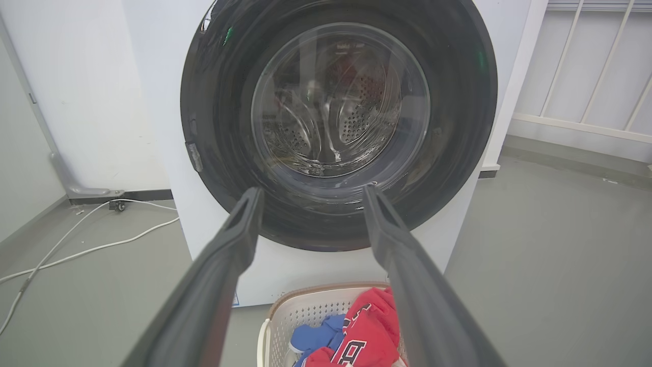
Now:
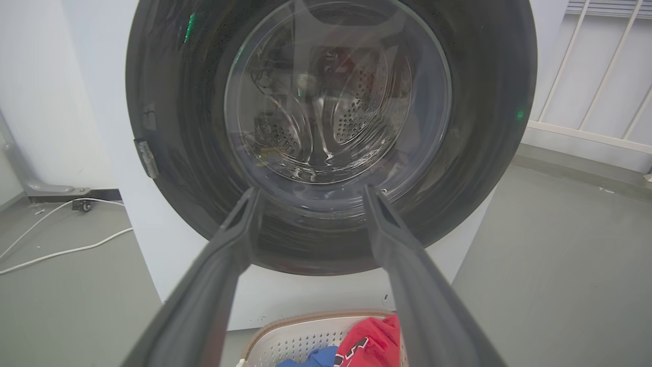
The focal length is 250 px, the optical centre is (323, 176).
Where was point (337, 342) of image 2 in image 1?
[345, 311]
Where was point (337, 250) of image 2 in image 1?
[343, 229]
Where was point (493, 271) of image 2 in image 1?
[491, 257]
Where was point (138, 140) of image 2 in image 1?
[189, 143]
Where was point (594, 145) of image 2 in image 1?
[596, 137]
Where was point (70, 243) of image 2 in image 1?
[110, 238]
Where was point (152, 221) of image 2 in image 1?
[193, 209]
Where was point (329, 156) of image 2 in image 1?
[335, 154]
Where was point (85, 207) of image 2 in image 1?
[120, 207]
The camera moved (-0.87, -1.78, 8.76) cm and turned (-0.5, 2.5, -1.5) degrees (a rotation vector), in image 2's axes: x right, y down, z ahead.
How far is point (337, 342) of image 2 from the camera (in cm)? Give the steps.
Same point in image 1: (345, 311)
Lens distortion: small
Corrected for the turn = (345, 311) rotated by (0.5, -2.5, 1.5) degrees = (330, 308)
Disparity in y = 308 - 342 = -34 px
Pixels from centre = 308 - 176 = 132 px
Depth = (focal length * move down - pixels from centre * move ahead) / disparity = (250 * (-1.78) - 132 * 8.76) / (-34) = (-445 - 1156.32) / (-34) = -1601.32 / (-34) = 47.1 cm
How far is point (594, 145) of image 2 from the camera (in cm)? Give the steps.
Same point in image 1: (596, 137)
Lens distortion: too large to triangulate
Depth by eye: about 132.6 cm
